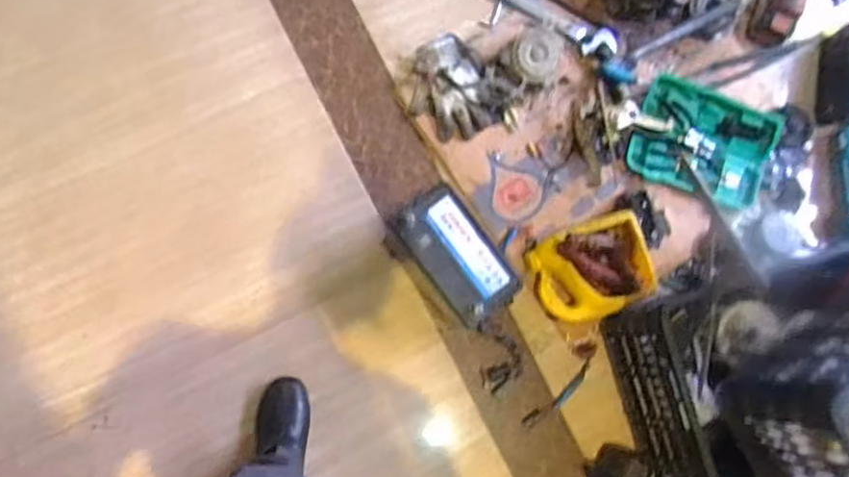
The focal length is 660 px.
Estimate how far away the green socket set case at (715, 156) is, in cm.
129.8
